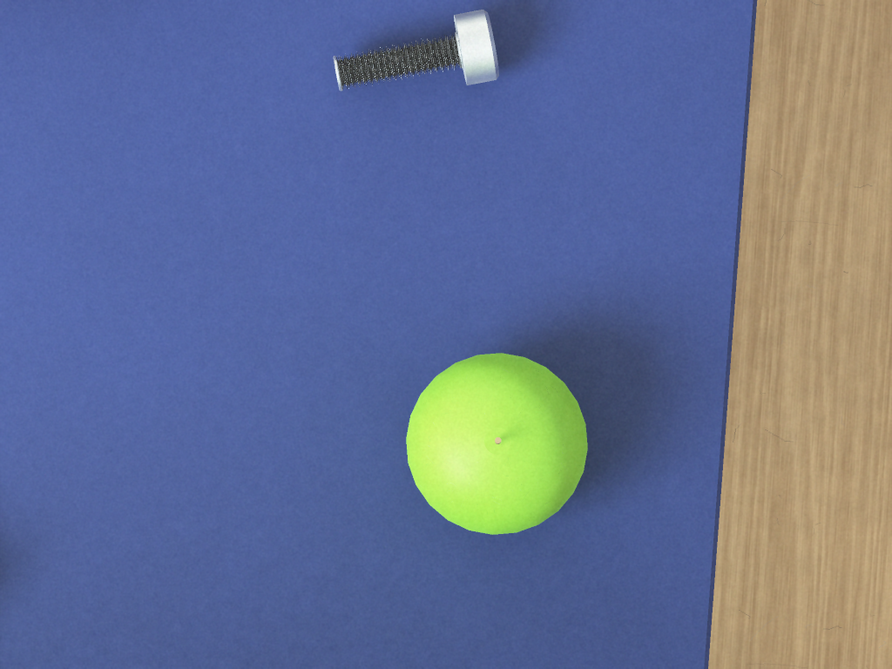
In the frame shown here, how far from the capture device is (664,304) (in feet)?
3.330

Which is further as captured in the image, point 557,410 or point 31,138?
point 31,138

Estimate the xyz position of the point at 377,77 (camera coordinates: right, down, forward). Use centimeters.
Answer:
(-2.9, -10.9, 100.7)

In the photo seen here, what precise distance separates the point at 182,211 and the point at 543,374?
6.99 inches

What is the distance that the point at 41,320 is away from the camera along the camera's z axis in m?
1.017

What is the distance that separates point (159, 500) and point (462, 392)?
15.0 centimetres

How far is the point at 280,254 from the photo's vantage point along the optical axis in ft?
3.341

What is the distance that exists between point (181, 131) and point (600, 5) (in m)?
0.189

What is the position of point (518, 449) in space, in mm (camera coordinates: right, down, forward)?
(29, 46, 943)

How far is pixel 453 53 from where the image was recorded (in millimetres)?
1003

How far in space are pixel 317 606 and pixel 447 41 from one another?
0.247 meters

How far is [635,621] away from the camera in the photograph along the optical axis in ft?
3.296

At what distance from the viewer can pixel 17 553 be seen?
3.312 feet

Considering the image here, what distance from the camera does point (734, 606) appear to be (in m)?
1.692

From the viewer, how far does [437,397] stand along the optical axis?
956 millimetres

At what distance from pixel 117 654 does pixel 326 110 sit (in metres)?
0.250

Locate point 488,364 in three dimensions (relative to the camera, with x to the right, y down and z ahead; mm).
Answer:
(17, 12, 960)

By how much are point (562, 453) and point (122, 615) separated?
20.6 cm

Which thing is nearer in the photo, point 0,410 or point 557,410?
point 557,410

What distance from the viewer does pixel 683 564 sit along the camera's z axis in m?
1.006
